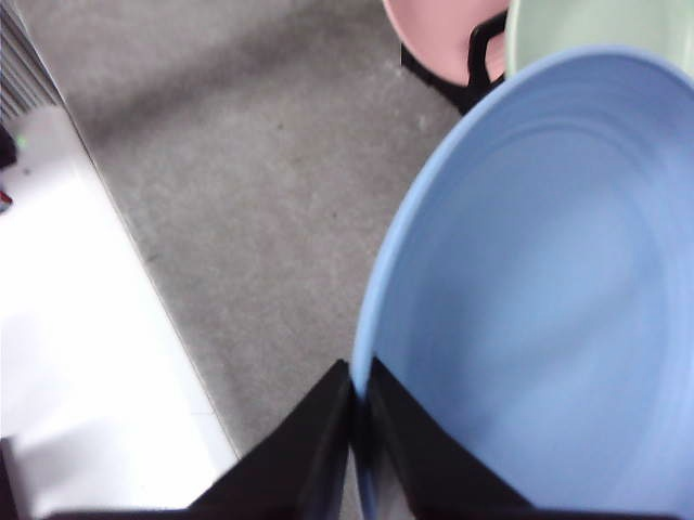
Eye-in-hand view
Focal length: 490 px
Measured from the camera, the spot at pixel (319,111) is 44.1 centimeters away.
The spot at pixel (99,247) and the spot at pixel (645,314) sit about 37.0 centimeters from each other.
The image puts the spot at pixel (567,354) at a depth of 18.6 centimeters.
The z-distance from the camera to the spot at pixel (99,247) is 38.5 centimeters.
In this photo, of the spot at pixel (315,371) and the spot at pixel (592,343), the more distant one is the spot at pixel (315,371).
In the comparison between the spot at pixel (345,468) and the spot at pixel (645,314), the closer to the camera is the spot at pixel (345,468).
